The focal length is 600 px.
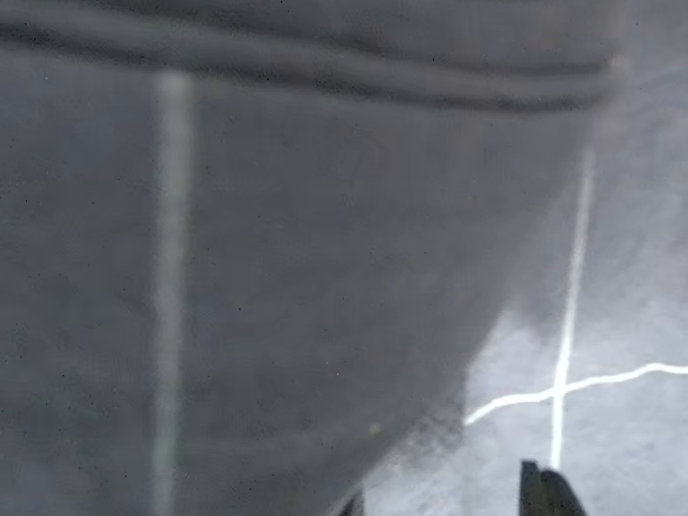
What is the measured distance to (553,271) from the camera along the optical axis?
11.4 cm

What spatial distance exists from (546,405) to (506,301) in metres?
0.03

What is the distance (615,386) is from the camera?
0.13 m

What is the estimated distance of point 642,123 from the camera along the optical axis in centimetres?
10.1

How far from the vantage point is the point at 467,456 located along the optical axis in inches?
5.30

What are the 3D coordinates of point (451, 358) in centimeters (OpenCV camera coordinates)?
(2.1, 1.8, 11.7)

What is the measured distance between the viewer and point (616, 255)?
0.377ft

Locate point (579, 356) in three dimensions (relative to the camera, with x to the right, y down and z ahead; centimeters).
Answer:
(5.1, 2.0, 12.7)

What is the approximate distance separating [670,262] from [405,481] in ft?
0.23

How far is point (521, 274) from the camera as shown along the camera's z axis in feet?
0.37

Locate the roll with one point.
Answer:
(61, 193)

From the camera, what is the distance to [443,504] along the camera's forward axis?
0.14 m

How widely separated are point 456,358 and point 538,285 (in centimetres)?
2.1

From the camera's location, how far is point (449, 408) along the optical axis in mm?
126
